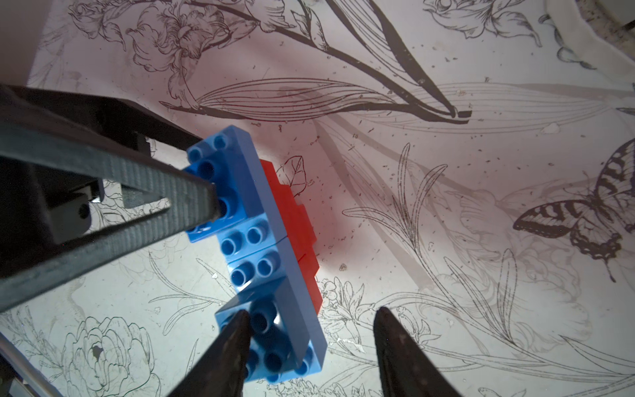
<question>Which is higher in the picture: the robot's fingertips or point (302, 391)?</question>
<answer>In the picture, the robot's fingertips appear higher than point (302, 391).</answer>
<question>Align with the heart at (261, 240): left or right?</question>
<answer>Looks like left.</answer>
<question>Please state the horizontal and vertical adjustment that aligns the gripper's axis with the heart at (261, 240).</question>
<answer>Move the gripper 2.6 cm left and 2.0 cm up.</answer>
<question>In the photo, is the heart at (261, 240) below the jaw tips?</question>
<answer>No.</answer>
